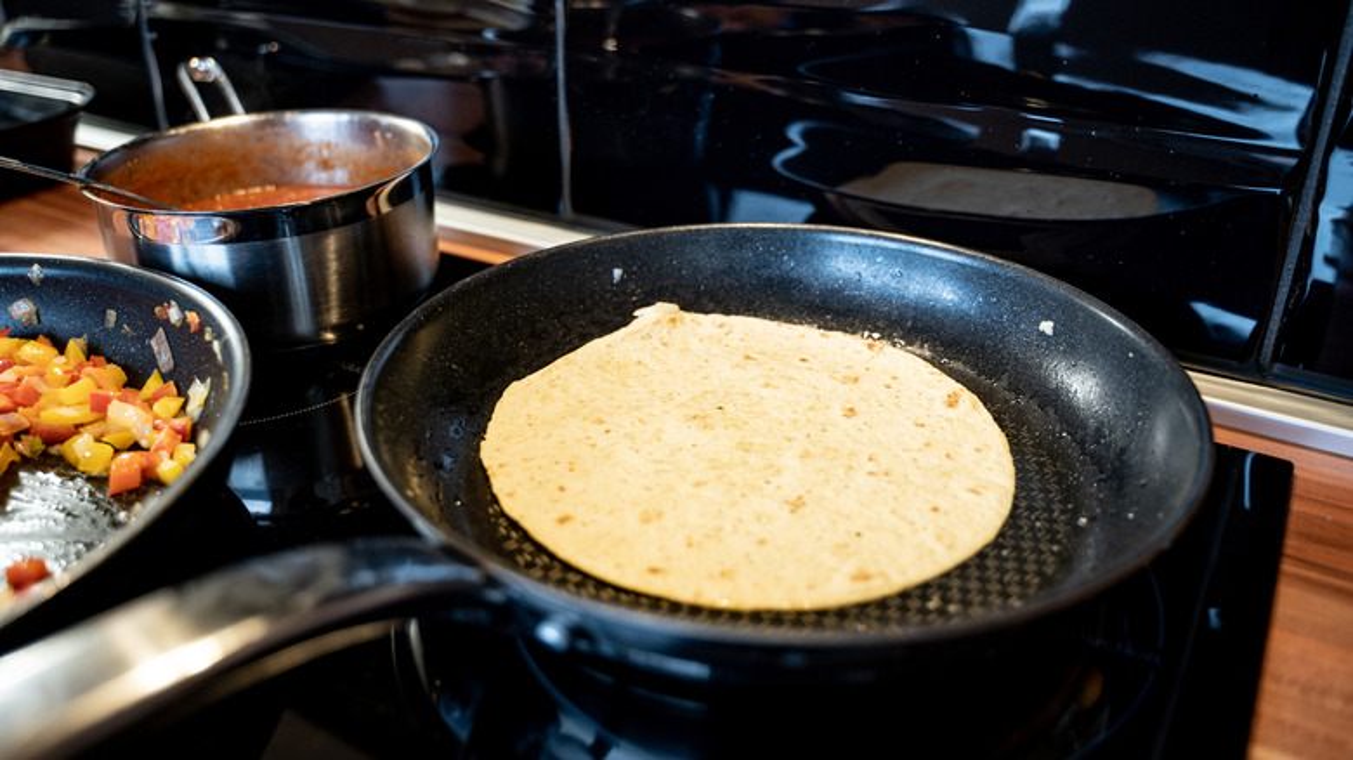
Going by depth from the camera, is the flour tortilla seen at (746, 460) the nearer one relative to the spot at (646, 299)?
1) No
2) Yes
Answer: 2
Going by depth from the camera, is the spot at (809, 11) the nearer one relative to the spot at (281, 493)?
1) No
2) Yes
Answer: 1
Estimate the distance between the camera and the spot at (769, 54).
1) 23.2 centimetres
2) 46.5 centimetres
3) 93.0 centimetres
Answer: 2
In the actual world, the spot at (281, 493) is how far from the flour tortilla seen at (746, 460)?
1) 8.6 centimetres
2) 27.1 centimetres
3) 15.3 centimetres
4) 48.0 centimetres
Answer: 3
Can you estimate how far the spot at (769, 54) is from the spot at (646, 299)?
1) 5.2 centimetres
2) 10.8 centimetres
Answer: 2
